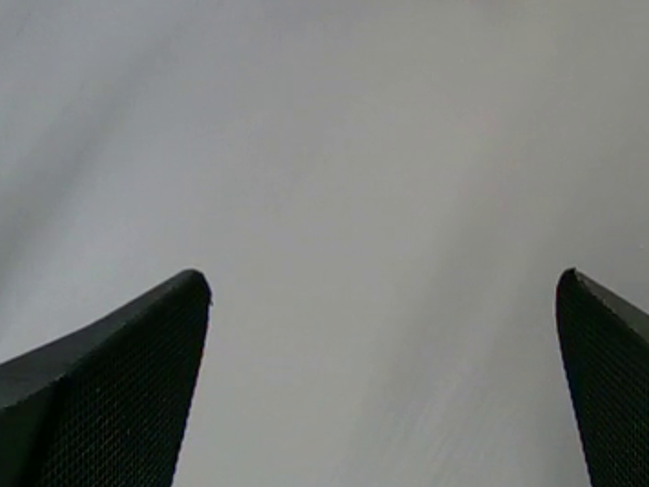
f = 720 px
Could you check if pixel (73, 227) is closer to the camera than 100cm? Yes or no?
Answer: Yes
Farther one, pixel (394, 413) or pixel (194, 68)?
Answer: I'd go with pixel (194, 68).
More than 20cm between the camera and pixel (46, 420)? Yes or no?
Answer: No
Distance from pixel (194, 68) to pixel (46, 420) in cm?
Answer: The distance is about 44.3cm.
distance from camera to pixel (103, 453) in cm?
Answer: It's about 10.0cm away.
